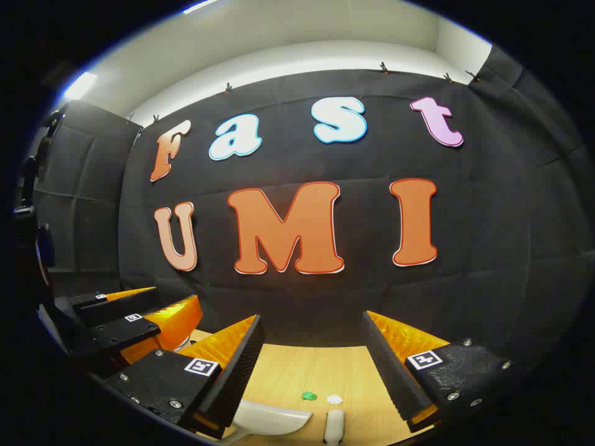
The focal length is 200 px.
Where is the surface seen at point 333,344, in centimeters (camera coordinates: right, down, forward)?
(12.5, 47.1, 58.3)

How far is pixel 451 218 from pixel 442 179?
143mm

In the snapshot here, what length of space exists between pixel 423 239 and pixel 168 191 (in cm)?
96.8

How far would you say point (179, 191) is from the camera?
722 millimetres

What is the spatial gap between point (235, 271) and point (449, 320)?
31.19 inches

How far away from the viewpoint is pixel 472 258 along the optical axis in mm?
483

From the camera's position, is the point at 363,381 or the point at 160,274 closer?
the point at 363,381

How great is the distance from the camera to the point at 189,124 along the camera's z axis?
77.4 centimetres

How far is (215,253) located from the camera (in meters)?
0.674

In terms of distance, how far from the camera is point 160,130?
32.32 inches

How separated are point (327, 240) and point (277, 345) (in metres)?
0.499

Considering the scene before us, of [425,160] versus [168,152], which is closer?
[425,160]

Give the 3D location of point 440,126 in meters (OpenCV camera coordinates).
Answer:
(0.514, -0.419, 0.533)

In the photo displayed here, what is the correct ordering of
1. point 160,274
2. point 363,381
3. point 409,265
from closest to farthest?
1. point 363,381
2. point 409,265
3. point 160,274

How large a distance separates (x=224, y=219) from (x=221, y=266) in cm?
18.4

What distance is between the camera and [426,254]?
519mm

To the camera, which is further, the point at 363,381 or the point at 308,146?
the point at 308,146

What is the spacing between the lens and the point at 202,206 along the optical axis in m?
0.689

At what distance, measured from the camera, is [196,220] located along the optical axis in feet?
2.272

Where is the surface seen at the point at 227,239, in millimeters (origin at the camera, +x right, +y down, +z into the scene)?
(-235, 59, 662)

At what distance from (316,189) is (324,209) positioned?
0.223 feet

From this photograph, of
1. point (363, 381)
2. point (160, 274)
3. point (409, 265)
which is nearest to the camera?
point (363, 381)

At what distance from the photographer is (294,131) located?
2.125ft
